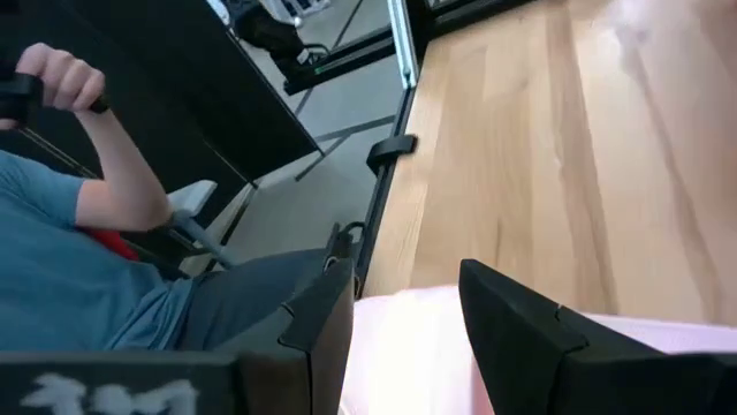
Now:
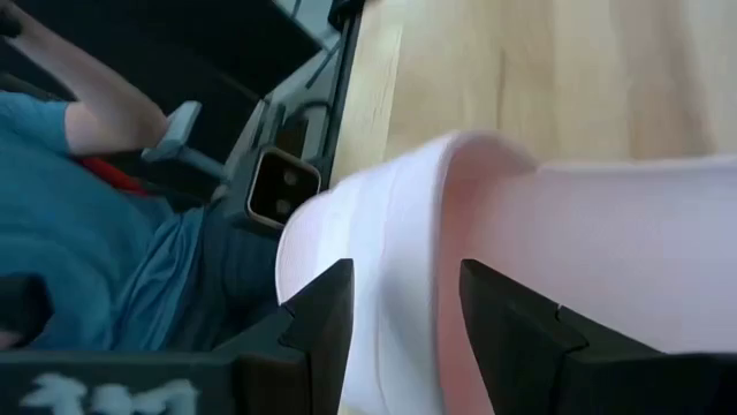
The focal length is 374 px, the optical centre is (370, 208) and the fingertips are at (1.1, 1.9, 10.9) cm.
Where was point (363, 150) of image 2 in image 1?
[393, 268]
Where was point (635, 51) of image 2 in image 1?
[579, 242]
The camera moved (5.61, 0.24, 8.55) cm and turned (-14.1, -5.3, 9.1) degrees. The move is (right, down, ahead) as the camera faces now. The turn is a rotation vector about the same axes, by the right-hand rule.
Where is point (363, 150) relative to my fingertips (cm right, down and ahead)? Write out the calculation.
In image 1: (393, 268)
Lens distortion: small
Corrected for the turn = (393, 268) rotated by (14.1, 5.3, -9.1) degrees = (430, 169)
Disparity in x = 430 - 363 = 67 px
Pixels from centre = 430 - 370 = 60 px
Depth = (focal length * move right - pixels from centre * move ahead) / disparity = (374 * 5.61 - 60 * 8.55) / 67 = (2098.14 - 513) / 67 = 1585.14 / 67 = 23.7 cm
Right of the camera = (x - centre x) * depth / focal length = (363 - 370) * 23.7 / 374 = -0.4 cm
Down from the camera = (y - centre y) * depth / focal length = (150 - 208) * 23.7 / 374 = -3.7 cm
From the fingertips = (right, down, depth) - fingertips = (-0.4, -3.7, 23.7) - (1.1, 1.9, 10.9) = (-1.5, -5.6, 12.8) cm
Between the fingers? no
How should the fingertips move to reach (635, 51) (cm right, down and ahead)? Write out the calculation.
In image 1: (579, 242)
Lens distortion: small
Corrected for the turn = (579, 242) rotated by (14.1, 5.3, -9.1) degrees = (627, 110)
Disparity in y = 110 - 51 = 59 px
Pixels from centre = 110 - 208 = -98 px
Depth = (focal length * move down - pixels from centre * move ahead) / disparity = (374 * 0.24 - (-98) * 8.55) / 59 = (89.76 - (-837.9)) / 59 = 927.66 / 59 = 15.7 cm
Right of the camera ~ 11.3 cm
Down from the camera ~ -6.7 cm
From the fingertips = (right, down, depth) - fingertips = (11.3, -6.7, 15.7) - (1.1, 1.9, 10.9) = (10.2, -8.6, 4.8) cm
Between the fingers? no
